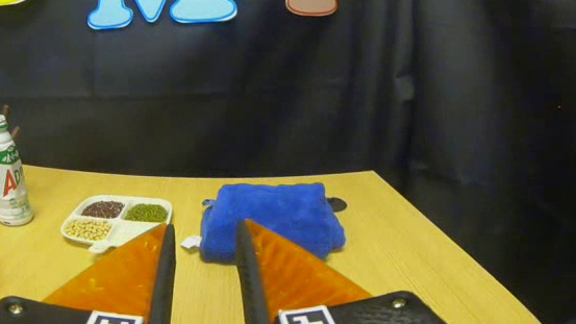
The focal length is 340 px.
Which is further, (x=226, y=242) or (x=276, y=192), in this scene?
(x=276, y=192)

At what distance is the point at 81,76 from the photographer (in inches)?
26.23

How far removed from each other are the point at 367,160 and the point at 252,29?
1.607 feet

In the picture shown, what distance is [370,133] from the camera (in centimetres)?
87.6

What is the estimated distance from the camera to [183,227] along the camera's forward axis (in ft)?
1.713

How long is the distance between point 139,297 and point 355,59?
829 mm

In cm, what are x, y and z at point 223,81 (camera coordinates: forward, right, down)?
(74.8, -14.6, -20.9)

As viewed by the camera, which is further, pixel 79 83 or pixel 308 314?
pixel 79 83

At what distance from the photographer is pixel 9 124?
0.661 meters

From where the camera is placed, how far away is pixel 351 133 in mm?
880

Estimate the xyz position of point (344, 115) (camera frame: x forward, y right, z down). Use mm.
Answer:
(856, 145, -130)

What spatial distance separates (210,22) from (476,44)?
618mm

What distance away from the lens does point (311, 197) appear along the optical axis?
48.1 cm

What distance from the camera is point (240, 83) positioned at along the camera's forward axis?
763 mm

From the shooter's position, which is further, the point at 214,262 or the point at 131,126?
the point at 131,126

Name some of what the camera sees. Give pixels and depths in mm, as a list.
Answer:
- wooden table [423, 285]: 385 mm

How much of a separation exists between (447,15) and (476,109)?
255 mm

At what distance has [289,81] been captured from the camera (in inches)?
31.15
